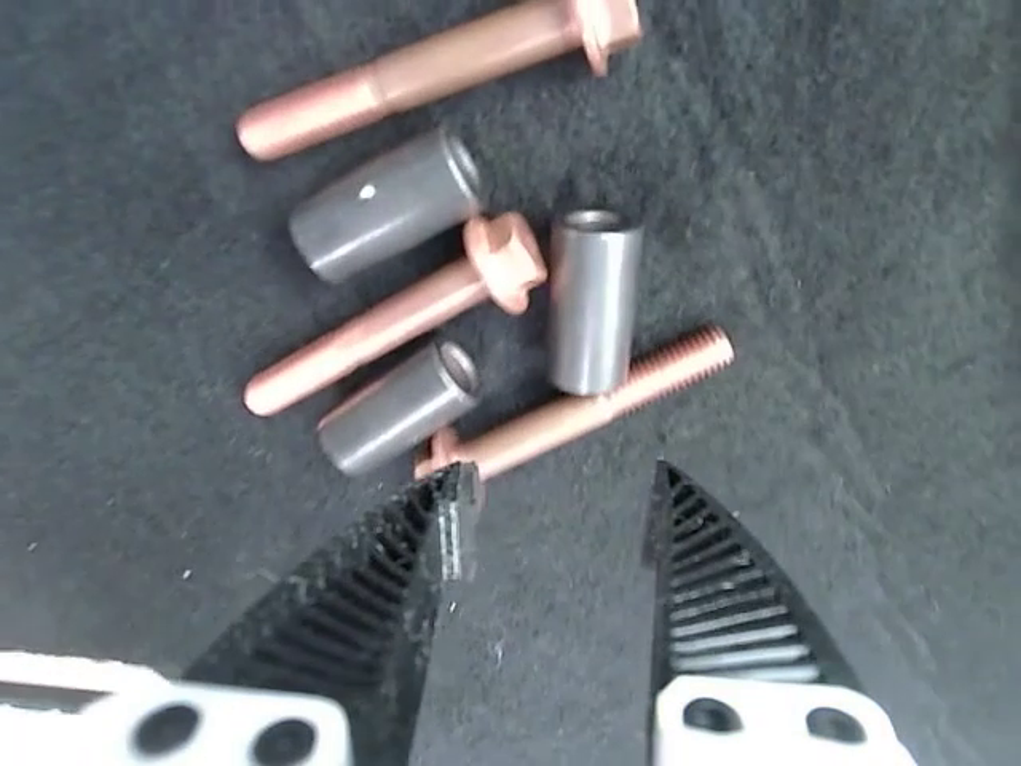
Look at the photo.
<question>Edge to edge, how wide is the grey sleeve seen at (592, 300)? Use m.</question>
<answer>0.019 m</answer>
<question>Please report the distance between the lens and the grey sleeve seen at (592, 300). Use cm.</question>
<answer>15.3 cm</answer>
